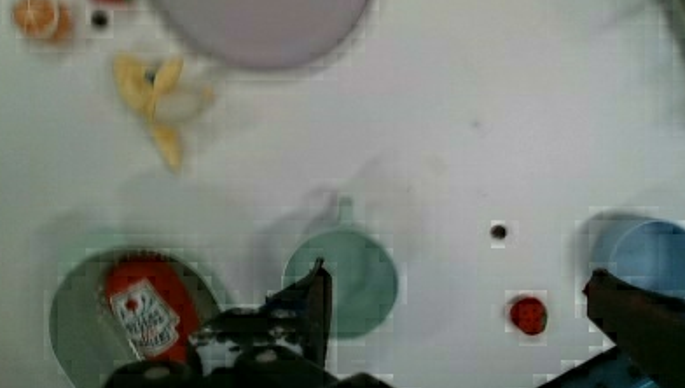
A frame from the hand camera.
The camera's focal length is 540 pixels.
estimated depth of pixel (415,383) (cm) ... 55
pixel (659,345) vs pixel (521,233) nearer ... pixel (659,345)
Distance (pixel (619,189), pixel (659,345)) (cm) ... 45
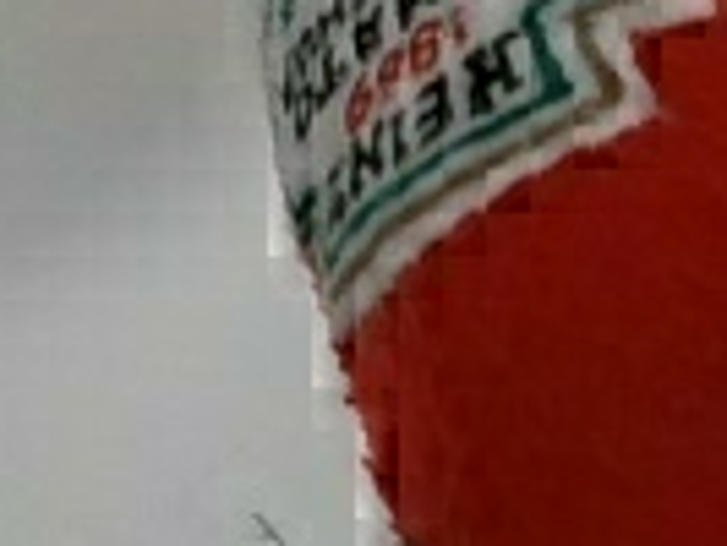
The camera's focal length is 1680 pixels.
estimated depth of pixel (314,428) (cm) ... 33
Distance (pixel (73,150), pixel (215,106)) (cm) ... 3
